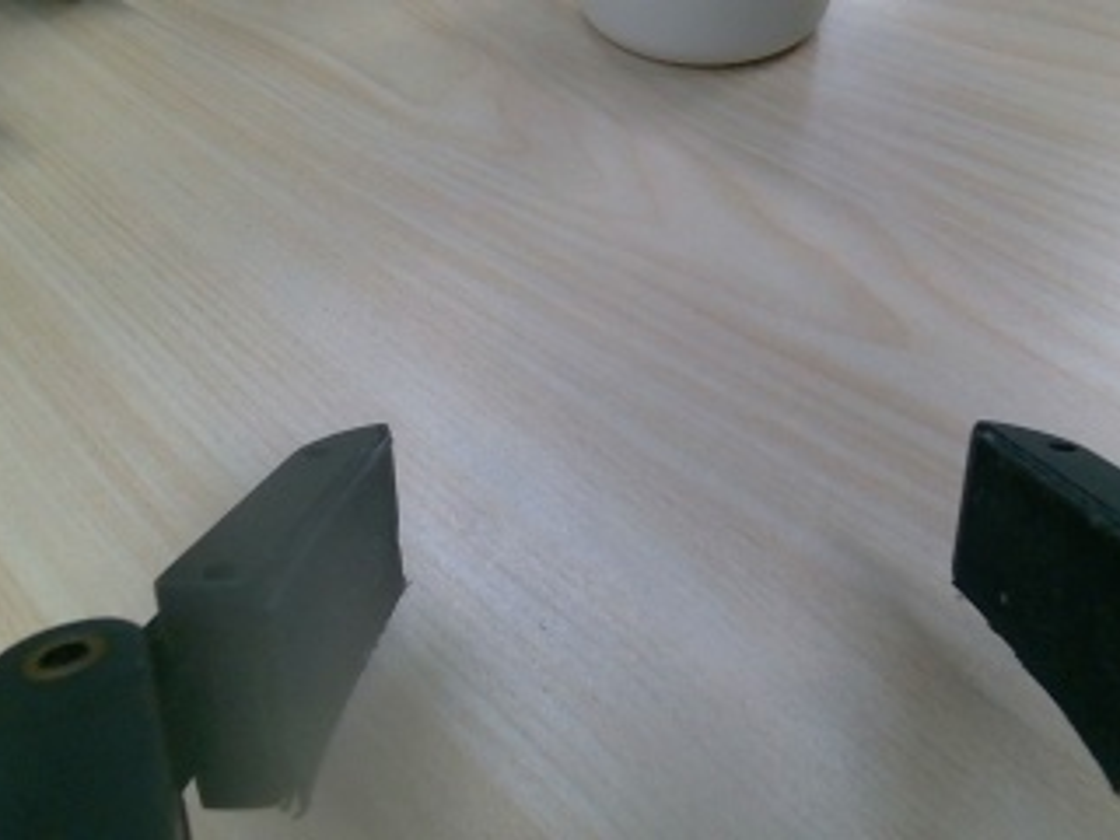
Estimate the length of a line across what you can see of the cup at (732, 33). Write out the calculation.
True span ≈ 5.4 cm
Edges: (603, 33), (810, 33)
Span in the image = 810 − 603 = 207 px
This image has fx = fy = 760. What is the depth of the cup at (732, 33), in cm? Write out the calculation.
Depth = focal length × true span ÷ span in the image = 760 × 5.4 ÷ 207 = 19.8 cm
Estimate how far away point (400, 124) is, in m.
0.18
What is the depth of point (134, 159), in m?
0.18
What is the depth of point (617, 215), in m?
0.17
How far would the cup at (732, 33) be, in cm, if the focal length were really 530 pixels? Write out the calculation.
Depth = focal length × true span ÷ span in the image = 530 × 5.4 ÷ 207 = 13.8 cm
